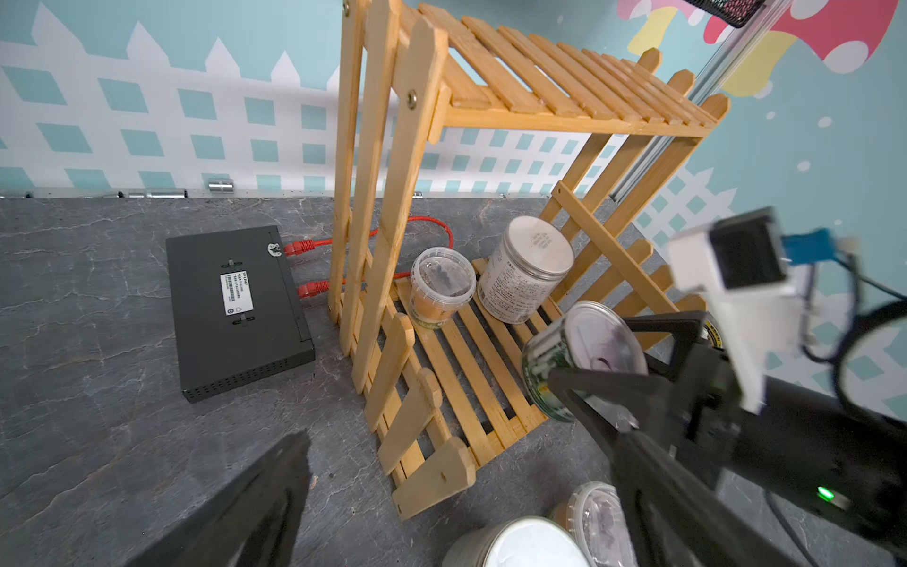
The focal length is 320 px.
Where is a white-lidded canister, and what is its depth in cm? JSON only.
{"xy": [530, 262], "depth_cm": 33.6}
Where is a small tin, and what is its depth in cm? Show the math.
Pixel: (590, 339)
Edge pixels: (528, 392), (628, 327)
Span in pixels = sqrt((628 - 528)^2 + (392 - 327)^2) = 119 px
Real span: about 9.3 cm
Distance = focal length * real span / span in pixels = 320 * 9.3 / 119 = 25.0 cm
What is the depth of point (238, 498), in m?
0.072
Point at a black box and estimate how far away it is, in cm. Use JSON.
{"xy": [243, 337], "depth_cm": 28.4}
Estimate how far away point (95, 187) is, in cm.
36.7
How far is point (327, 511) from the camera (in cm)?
25.2
